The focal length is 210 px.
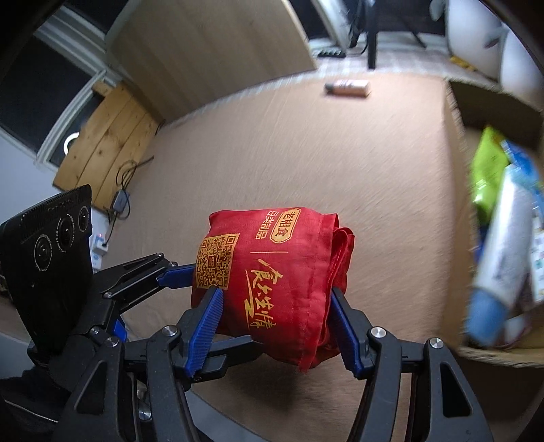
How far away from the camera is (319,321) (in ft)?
0.31

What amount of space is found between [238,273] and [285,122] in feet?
0.89

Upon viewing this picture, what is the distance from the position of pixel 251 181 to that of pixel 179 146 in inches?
12.40

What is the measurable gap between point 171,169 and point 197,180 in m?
0.14

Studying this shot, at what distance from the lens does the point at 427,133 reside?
6.96 inches

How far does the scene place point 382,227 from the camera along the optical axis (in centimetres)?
17.7

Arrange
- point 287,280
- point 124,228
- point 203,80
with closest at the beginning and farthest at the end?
point 287,280 < point 203,80 < point 124,228

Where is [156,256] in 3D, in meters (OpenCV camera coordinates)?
(-0.101, 0.018, 0.162)

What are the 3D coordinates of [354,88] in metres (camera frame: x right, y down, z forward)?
(0.120, -0.218, 0.237)

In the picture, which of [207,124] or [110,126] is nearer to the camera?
[207,124]

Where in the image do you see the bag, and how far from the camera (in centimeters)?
(272,265), 11.0 centimeters

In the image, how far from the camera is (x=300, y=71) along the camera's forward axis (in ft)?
1.11

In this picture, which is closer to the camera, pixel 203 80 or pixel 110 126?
pixel 203 80

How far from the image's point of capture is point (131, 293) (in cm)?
12.6

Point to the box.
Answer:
[493, 354]

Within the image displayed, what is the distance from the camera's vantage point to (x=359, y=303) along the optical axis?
0.17m

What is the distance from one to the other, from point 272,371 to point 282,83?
48.6 centimetres

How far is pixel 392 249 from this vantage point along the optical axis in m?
0.17

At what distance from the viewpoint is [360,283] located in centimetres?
17.1
